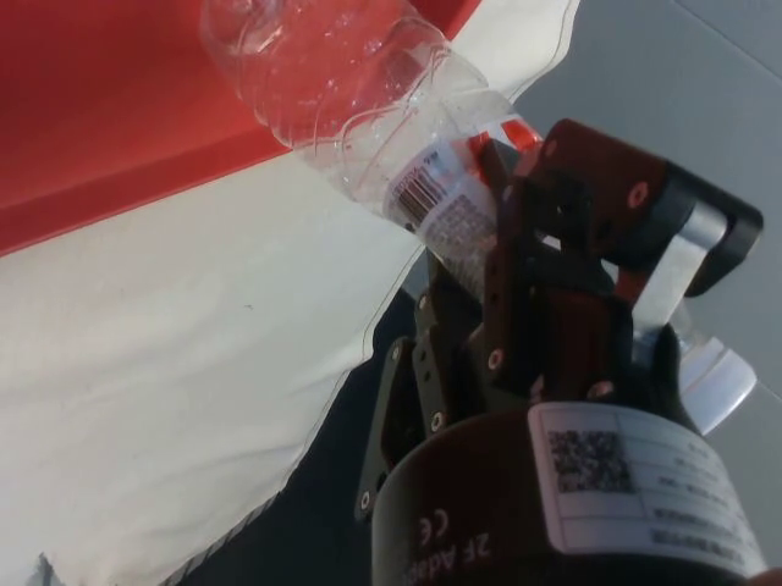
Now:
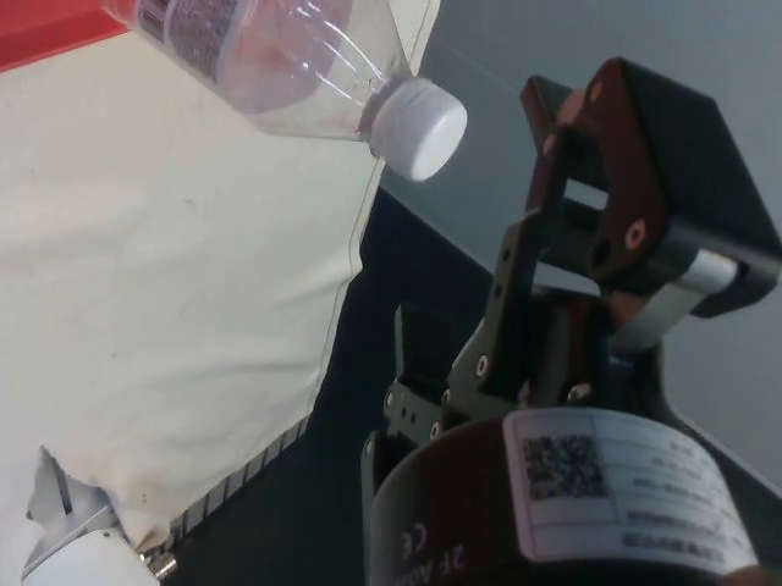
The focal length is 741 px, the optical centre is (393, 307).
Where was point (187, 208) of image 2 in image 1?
[245, 312]
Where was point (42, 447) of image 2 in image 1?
[41, 555]
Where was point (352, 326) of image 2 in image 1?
hidden
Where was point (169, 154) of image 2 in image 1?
[247, 264]
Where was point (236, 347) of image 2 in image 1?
[242, 436]
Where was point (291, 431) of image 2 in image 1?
[259, 508]
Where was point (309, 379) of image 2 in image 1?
[291, 458]
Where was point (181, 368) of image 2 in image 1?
[189, 462]
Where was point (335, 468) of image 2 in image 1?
[300, 547]
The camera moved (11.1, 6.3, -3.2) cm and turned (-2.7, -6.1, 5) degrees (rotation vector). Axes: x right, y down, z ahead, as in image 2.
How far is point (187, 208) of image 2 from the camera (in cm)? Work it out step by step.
Match in image 1: (245, 312)
Lens distortion: small
With the camera's turn undone = (245, 312) rotated by (2.7, 6.1, -5) degrees = (325, 287)
Shift in x = 325 − 187 = 138 px
Pixels from centre = 325 − 393 = -68 px
Depth = (focal length × move right − pixels from centre × move ahead) / shift = (741 × 11.1 − (-68) × (-3.2)) / 138 = (8225.1 − 217.6) / 138 = 8007.5 / 138 = 58.0 cm
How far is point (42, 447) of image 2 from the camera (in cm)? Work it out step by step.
Match in image 1: (41, 555)
Lens distortion: small
With the camera's turn undone = (41, 555) rotated by (2.7, 6.1, -5) degrees = (157, 532)
Shift in x = 157 − 42 = 115 px
Pixels from centre = 157 − 393 = -236 px
Depth = (focal length × move right − pixels from centre × move ahead) / shift = (741 × 11.1 − (-236) × (-3.2)) / 115 = (8225.1 − 755.2) / 115 = 7469.9 / 115 = 65.0 cm
